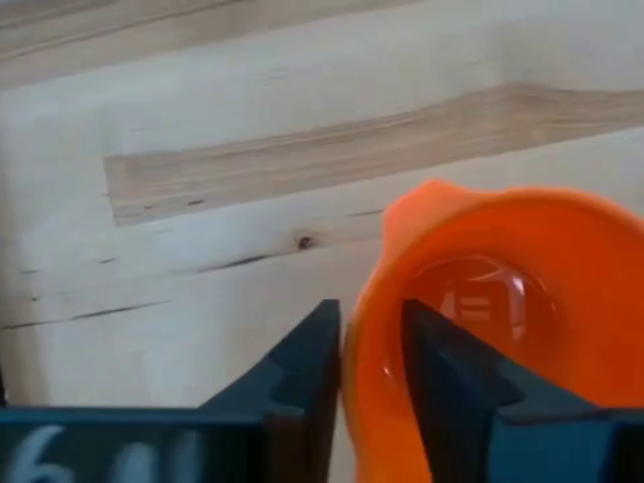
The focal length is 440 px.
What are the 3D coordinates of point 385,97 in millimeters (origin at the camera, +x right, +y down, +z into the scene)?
(22, -50, 150)

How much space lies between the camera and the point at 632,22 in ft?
0.472

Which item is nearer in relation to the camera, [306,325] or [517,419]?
[517,419]

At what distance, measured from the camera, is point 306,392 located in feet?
0.202

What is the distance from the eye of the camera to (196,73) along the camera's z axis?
155 mm

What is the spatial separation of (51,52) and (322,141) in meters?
0.104

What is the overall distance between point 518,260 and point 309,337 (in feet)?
0.255

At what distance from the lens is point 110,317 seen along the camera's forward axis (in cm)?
15.5

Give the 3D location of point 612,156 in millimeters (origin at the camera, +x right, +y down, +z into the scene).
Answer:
(99, -29, 144)

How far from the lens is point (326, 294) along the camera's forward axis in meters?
0.150

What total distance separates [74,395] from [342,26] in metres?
0.161

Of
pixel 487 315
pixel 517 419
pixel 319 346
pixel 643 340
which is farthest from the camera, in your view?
pixel 487 315

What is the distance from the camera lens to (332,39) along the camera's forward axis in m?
0.151

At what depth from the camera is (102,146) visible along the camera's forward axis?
15.7cm

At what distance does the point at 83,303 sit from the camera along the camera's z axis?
0.156 meters

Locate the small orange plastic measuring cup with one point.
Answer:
(549,322)

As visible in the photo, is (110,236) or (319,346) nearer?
(319,346)

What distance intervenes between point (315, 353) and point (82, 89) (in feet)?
0.459
